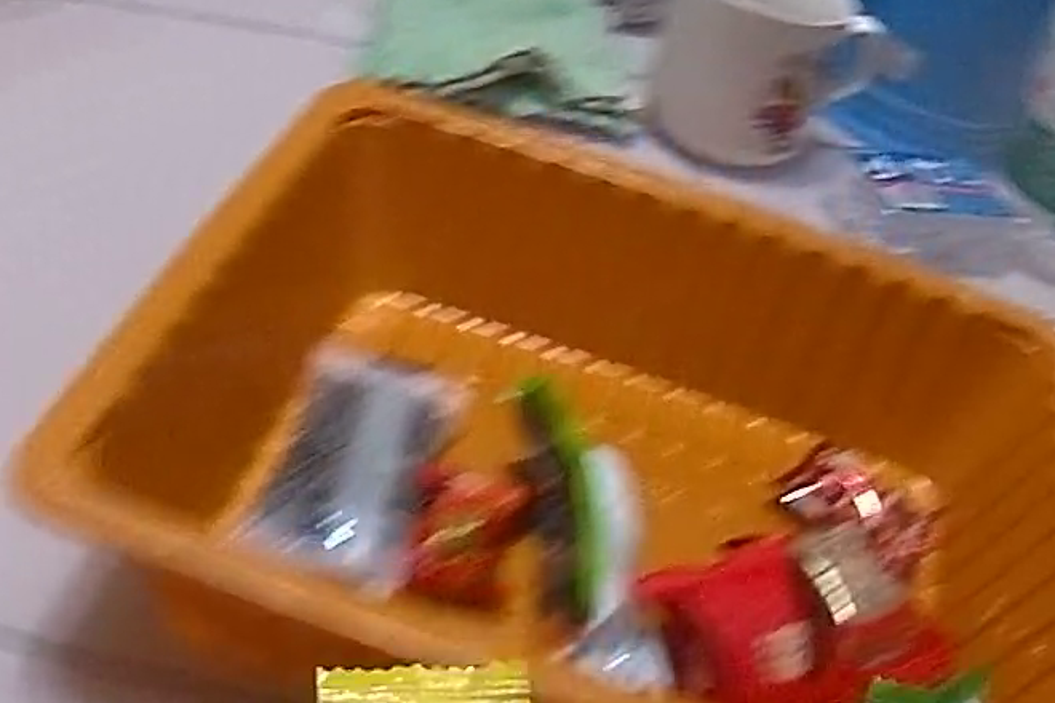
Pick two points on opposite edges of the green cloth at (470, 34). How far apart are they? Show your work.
Physical size ≈ 12.4 cm
Endpoints: (376, 12), (632, 72)
Apparent size = sqrt((632 - 376)^2 + (72 - 12)^2) = 263 px
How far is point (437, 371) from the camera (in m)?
0.398
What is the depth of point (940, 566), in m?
0.371
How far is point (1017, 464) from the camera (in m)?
0.355
